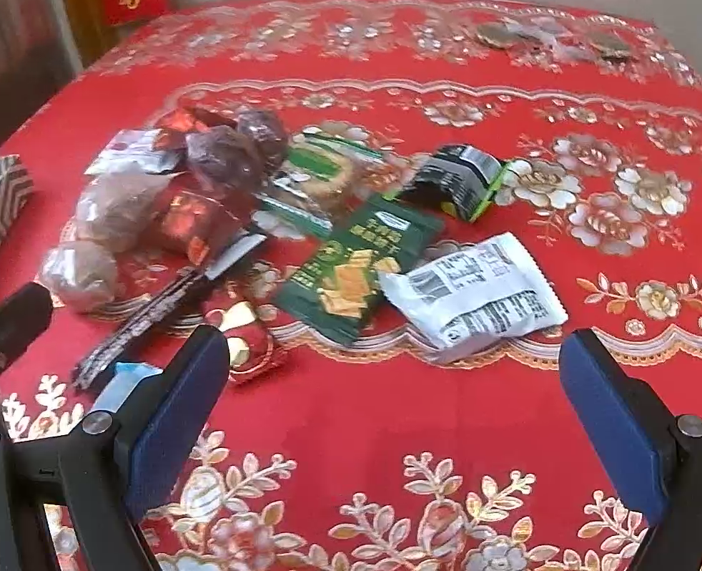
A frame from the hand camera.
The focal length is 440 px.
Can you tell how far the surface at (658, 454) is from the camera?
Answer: about 6.2 centimeters
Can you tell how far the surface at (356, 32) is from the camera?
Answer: about 45.5 centimeters
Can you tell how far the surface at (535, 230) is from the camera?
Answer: about 24.8 centimeters
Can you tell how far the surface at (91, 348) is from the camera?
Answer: about 22.0 centimeters
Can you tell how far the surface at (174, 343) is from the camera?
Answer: about 22.1 centimeters
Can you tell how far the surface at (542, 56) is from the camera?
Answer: about 39.3 centimeters
